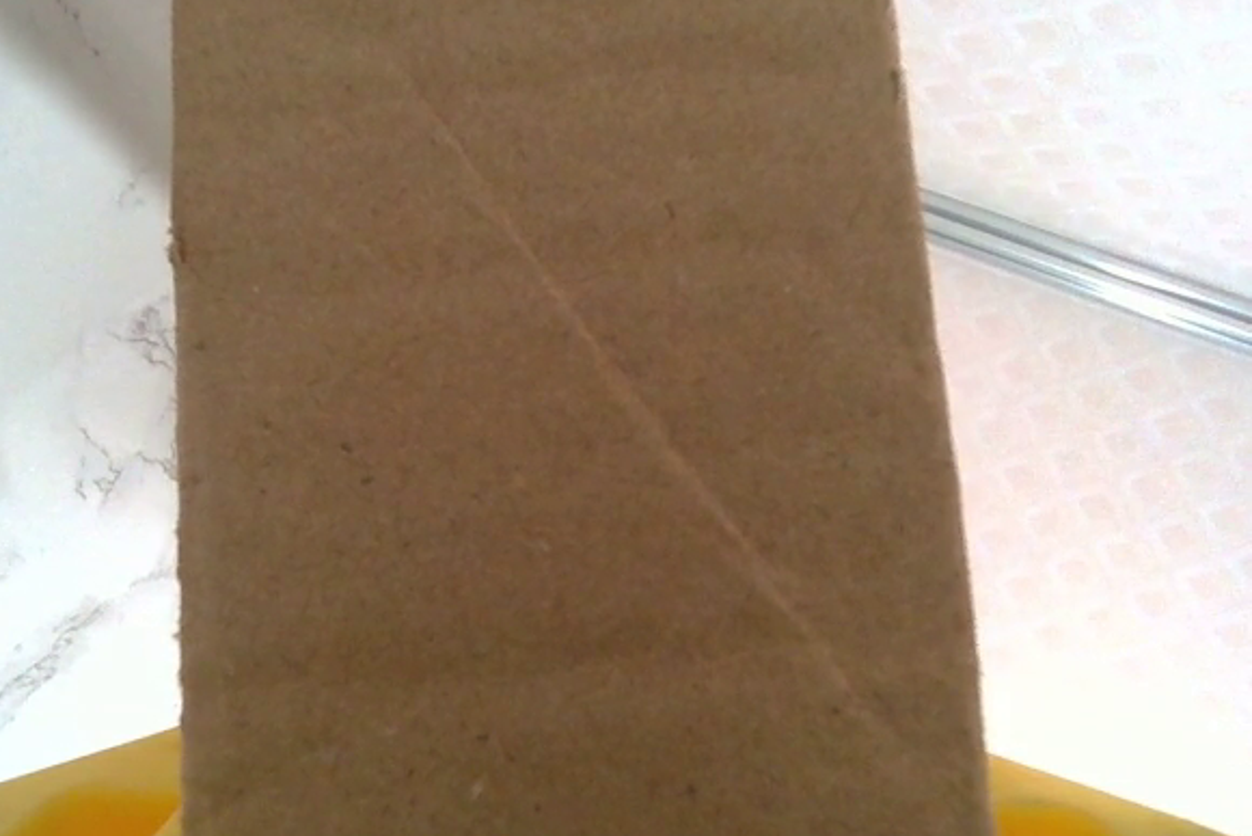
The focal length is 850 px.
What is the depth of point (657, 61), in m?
0.063
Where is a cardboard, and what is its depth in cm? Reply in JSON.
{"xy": [583, 681], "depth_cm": 5.7}
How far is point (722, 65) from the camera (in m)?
0.063
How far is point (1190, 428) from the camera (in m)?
0.786
